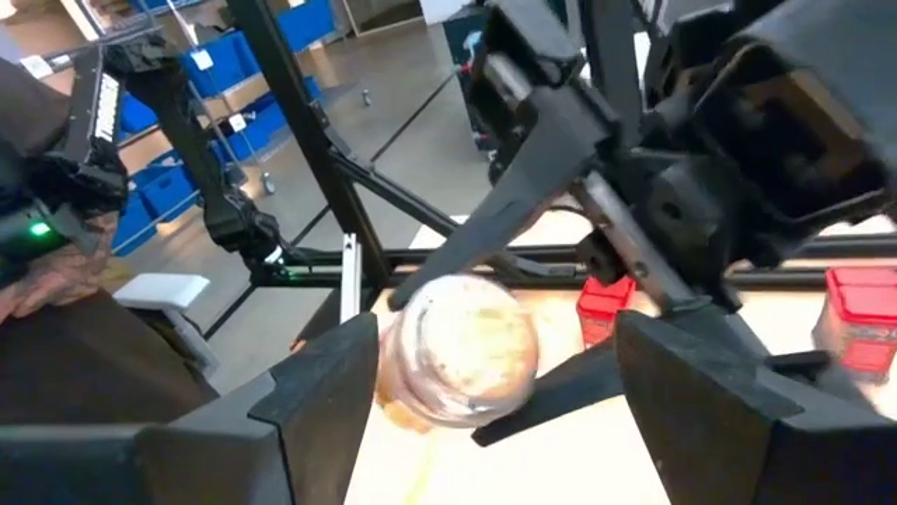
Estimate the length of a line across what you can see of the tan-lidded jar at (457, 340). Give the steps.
Actual size ≈ 3.7 cm
Edges: (457, 275), (457, 427)
Apparent size = 427 - 275 = 152 px
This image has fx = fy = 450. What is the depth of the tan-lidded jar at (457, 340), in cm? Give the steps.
Distance from the camera = focal length * actual size / apparent size = 450 * 3.7 / 152 = 11.0 cm
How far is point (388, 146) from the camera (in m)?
3.51
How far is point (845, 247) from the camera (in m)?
0.49
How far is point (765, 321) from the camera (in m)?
0.47
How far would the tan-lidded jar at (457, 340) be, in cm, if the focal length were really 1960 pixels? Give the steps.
Distance from the camera = focal length * actual size / apparent size = 1960 * 3.7 / 152 = 47.7 cm
